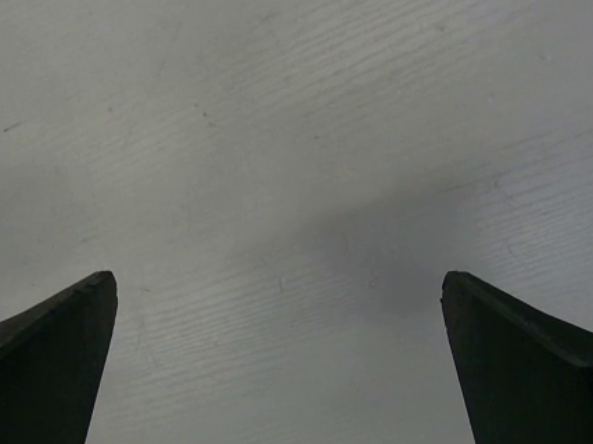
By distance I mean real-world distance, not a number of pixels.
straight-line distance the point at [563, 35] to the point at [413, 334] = 12.7 cm
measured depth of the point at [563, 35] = 19.3 cm
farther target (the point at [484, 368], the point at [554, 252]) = the point at [554, 252]
